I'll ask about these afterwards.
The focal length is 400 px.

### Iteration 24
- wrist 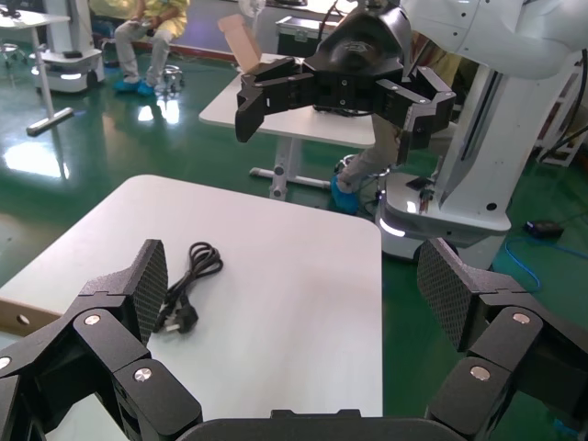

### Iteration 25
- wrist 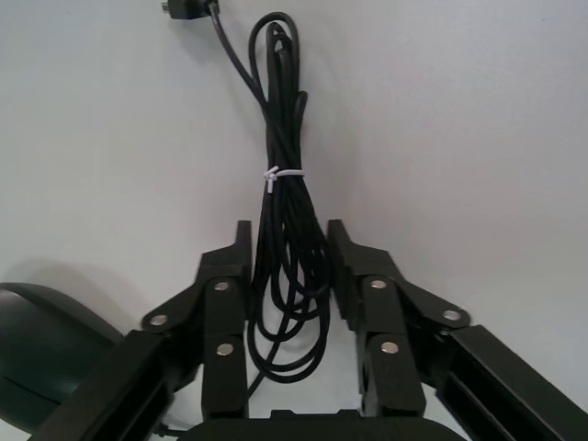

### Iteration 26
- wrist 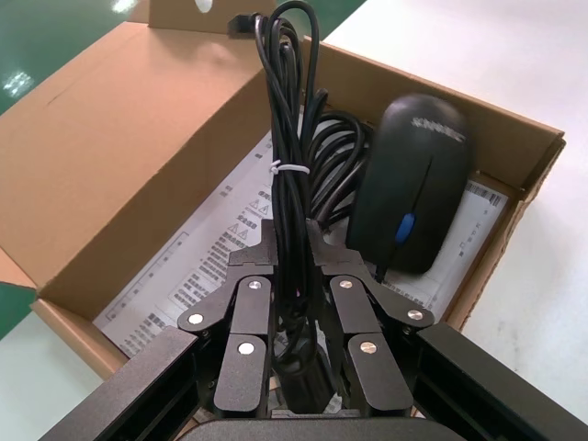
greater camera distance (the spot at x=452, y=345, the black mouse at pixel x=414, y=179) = The black mouse at pixel x=414, y=179
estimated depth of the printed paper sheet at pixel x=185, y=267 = 0.3 m
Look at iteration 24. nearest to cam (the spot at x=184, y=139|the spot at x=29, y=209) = The spot at x=29, y=209
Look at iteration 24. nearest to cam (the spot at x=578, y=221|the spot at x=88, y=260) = The spot at x=88, y=260
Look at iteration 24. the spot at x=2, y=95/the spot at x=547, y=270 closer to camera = The spot at x=547, y=270
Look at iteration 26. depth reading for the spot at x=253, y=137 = 0.3 m
